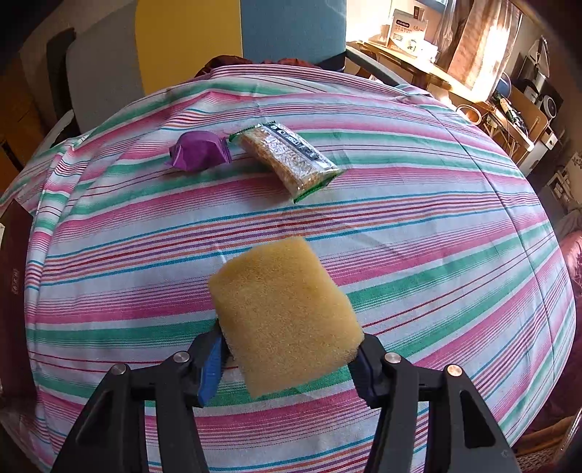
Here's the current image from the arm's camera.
distance from camera to the point at 250,92? Tell me briefly. Somewhere near 0.266m.
Please verify whether the lens is less than 0.1m from the point at 454,252. Write 1 for yes and 0 for no. 0
For the log: distance between the point at 436,155 and the point at 244,404? Tell me briefly. About 0.353m apart.
The point at 244,404 or the point at 436,155, farther from camera? Tell me briefly. Looks like the point at 436,155.
Depth of the point at 127,360 from the viewer? Tell me briefly. Around 0.118m.
Which is nearer in depth, the point at 334,128 or the point at 297,203? Tell me briefly. The point at 297,203 is nearer the lens.
